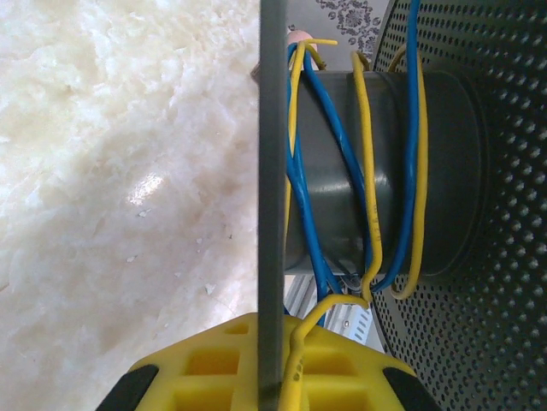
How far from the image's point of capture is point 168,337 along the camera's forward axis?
0.360 m

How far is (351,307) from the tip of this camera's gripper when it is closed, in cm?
46.7

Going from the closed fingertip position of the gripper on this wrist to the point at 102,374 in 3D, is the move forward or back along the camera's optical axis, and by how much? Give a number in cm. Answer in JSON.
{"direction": "forward", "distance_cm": 22.3}

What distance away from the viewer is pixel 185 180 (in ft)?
1.361

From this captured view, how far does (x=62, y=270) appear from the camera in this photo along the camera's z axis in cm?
31.8

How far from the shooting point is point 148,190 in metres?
0.385

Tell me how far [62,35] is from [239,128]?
0.233 meters

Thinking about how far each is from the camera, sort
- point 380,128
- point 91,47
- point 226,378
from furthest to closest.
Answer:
point 91,47 > point 380,128 > point 226,378

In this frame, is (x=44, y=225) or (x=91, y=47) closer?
(x=44, y=225)

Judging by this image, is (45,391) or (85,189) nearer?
(45,391)

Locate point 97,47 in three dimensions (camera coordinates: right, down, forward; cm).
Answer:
(-19.9, -18.8, 39.0)

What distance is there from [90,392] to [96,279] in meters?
0.103

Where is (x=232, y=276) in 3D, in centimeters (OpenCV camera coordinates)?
(-4.4, 8.6, 42.1)

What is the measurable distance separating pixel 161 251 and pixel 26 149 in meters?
0.166

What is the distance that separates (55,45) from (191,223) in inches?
9.61

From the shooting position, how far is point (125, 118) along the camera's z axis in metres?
0.389

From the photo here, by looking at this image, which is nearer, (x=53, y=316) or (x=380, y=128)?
(x=380, y=128)

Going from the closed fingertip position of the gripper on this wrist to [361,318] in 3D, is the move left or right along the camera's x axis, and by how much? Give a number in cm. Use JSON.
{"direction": "right", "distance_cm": 15.0}

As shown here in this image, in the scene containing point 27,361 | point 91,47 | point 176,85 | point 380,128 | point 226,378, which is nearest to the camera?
point 226,378

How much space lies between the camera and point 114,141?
375 millimetres

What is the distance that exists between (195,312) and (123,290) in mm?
84

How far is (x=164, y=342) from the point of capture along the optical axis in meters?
0.355

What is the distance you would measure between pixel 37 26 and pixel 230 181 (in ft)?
0.889

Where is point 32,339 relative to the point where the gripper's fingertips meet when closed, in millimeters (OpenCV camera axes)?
(-208, 81, 199)

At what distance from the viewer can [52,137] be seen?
1.116 ft

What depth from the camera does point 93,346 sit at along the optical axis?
31.8 centimetres

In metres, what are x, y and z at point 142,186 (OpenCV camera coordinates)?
(-0.143, -0.025, 0.382)
